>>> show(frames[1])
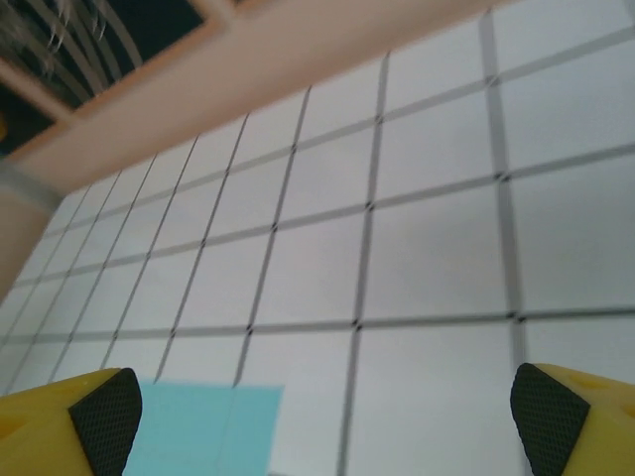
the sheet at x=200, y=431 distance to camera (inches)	12
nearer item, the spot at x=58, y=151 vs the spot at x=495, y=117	spot at x=495, y=117
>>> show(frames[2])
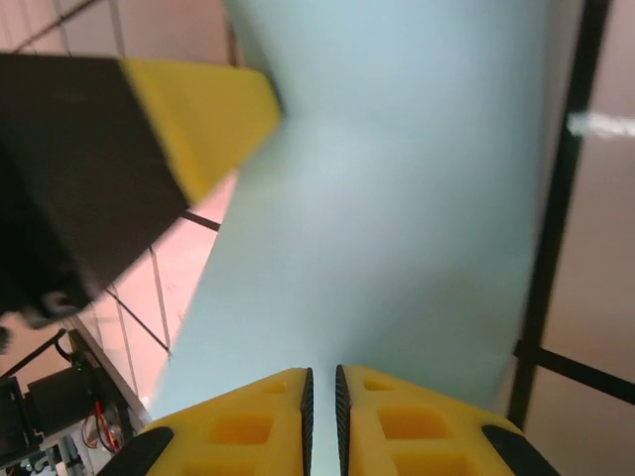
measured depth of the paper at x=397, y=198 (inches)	4
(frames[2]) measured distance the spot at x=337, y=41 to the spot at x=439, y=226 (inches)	2
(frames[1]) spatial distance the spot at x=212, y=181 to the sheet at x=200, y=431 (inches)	12
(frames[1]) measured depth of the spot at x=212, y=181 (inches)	19
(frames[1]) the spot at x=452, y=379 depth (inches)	9
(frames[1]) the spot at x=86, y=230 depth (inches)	25
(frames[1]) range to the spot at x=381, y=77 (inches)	16
